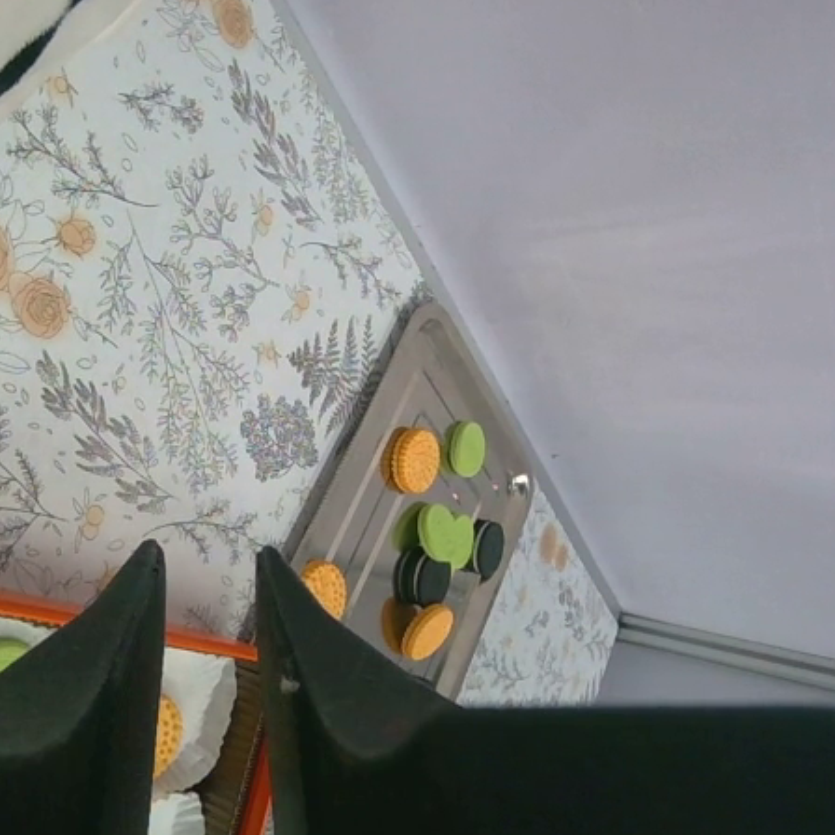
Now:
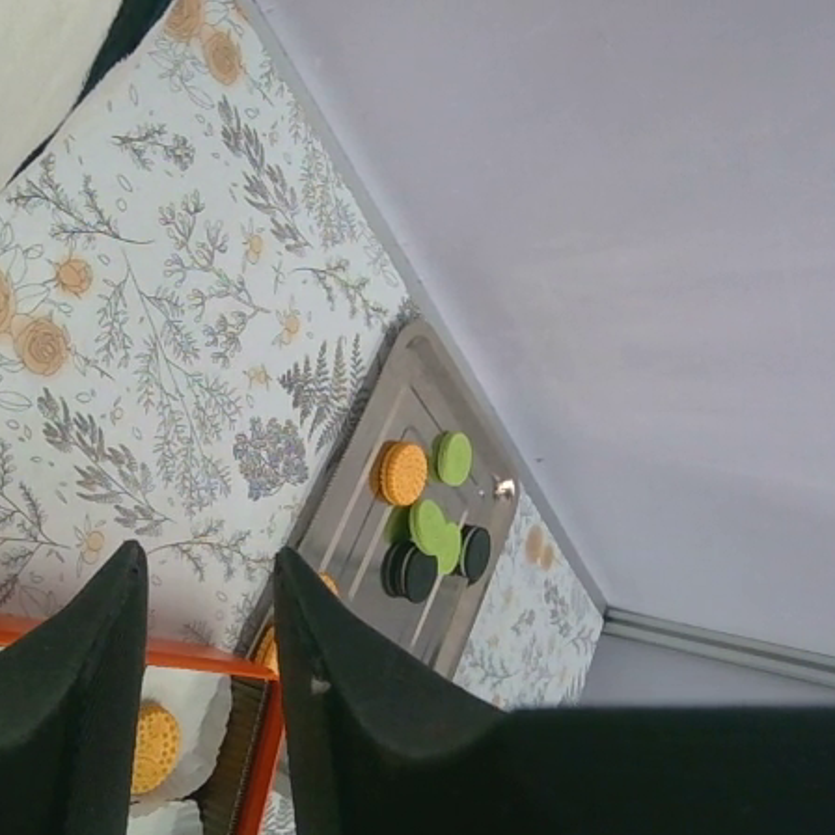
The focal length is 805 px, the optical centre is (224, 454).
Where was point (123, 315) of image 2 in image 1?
[128, 280]
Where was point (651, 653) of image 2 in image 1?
[667, 660]
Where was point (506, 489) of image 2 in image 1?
[519, 484]
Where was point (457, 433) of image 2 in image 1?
[471, 423]
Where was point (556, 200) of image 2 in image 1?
[577, 174]
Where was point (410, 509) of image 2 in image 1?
[422, 500]
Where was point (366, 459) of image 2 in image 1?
[376, 445]
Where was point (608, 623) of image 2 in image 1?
[623, 629]
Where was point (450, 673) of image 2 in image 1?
[459, 673]
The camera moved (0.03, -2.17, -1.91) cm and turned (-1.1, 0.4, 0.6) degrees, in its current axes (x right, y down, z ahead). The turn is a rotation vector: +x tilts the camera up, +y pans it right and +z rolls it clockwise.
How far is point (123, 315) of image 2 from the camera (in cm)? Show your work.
In image 1: (128, 280)
Lens distortion: small
With the camera's turn undone = (128, 280) rotated by (1.1, -0.4, -0.6) degrees = (120, 265)
Disparity in y = 265 - 315 = -50 px
Pixels from centre = 265 - 454 = -189 px
Depth = (focal length · move down - pixels from centre · move ahead) / disparity = (805 · (-2.17) - (-189) · (-1.91)) / (-50) = (-1746.85 - 360.99) / (-50) = -2107.84 / (-50) = 42.2 cm
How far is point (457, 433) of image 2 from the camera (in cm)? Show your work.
In image 1: (471, 423)
Lens distortion: small
With the camera's turn undone = (471, 423) rotated by (1.1, -0.4, -0.6) degrees = (465, 405)
Disparity in y = 405 - 433 = -28 px
Pixels from centre = 405 - 454 = -49 px
Depth = (focal length · move down - pixels from centre · move ahead) / disparity = (805 · (-2.17) - (-49) · (-1.91)) / (-28) = (-1746.85 - 93.59) / (-28) = -1840.44 / (-28) = 65.7 cm
